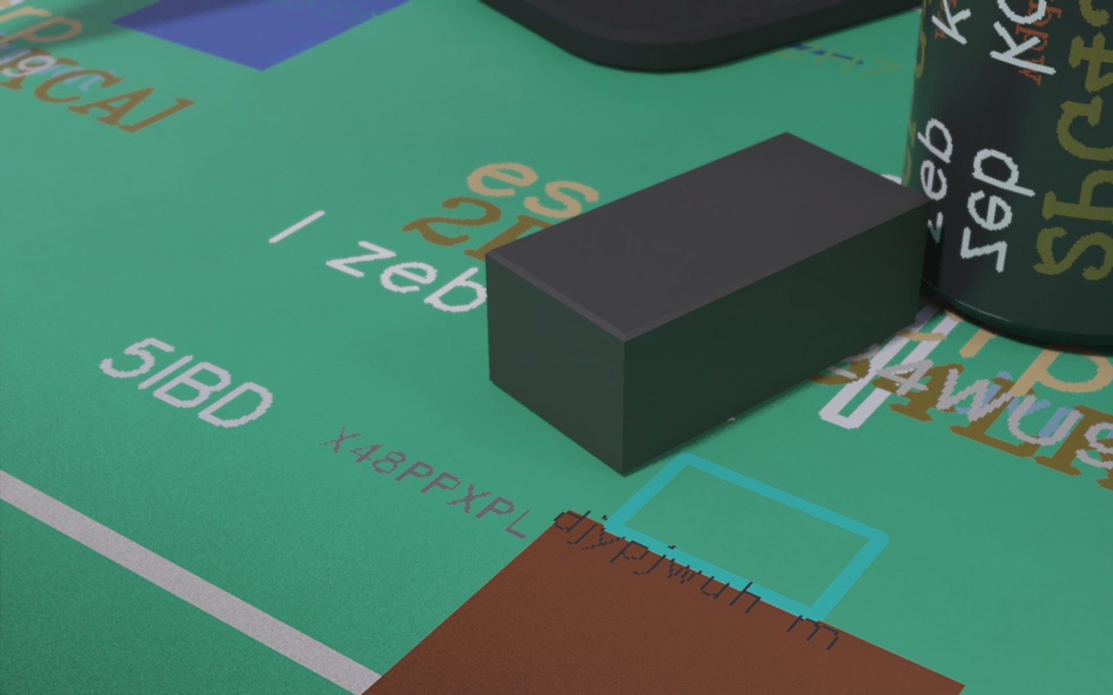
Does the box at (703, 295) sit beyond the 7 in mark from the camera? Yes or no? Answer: Yes
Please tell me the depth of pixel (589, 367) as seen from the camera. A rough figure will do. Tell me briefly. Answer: Its depth is about 10 in.
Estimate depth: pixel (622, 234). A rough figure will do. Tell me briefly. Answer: I'd estimate 10 in.
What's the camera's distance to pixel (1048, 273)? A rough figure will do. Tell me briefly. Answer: Roughly 11 in from the viewpoint.
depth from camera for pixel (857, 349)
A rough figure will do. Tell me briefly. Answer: Pixel (857, 349) sits about 11 in away.
